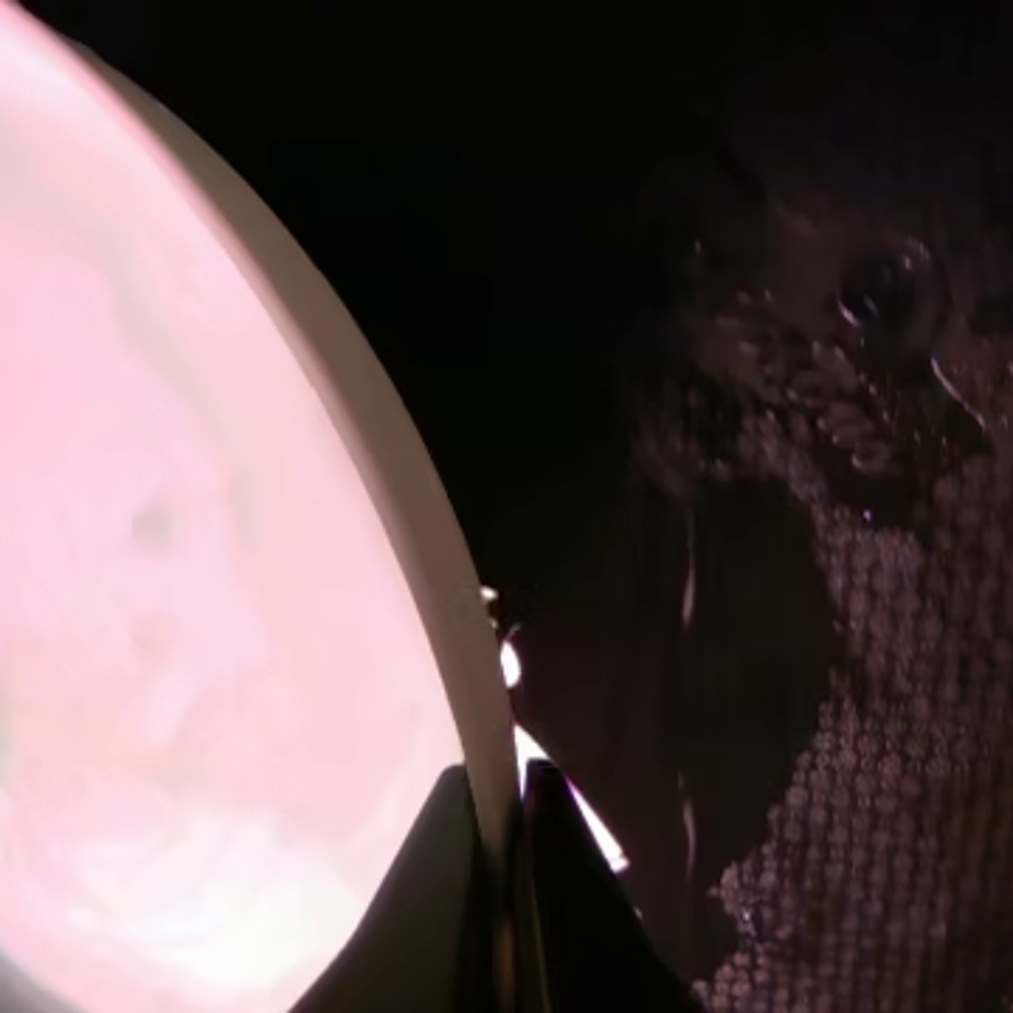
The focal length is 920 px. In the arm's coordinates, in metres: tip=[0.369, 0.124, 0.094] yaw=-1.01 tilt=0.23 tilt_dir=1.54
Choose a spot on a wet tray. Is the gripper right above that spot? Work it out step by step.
Wet tray: pixel (944, 564)
Going straight down, the gripper lands at: (581, 532)
Error right in the picture ≈ 0.070 m
Error up in the picture ≈ -0.001 m
Picture right, in the arm's axes = (cos(yaw), sin(yaw)) = (cos(-1.01), sin(-1.01)) = (0.532, -0.847)
Picture up, in the arm's axes = (-sin(yaw), cos(yaw)) = (0.847, 0.532)
Move = error right · picture right + error up · picture up = 0.070 · (0.532, -0.847) + (-0.001) · (0.847, 0.532) = (0.036, -0.060) m
New position = tip + move = (0.369, 0.124) + (0.036, -0.060) = (0.405, 0.064) m
Distance to move = √(0.036² + (-0.060)²) = 0.070 m
Lined up (within 0.02 m)? 0.070 ≥ 0.02, so no
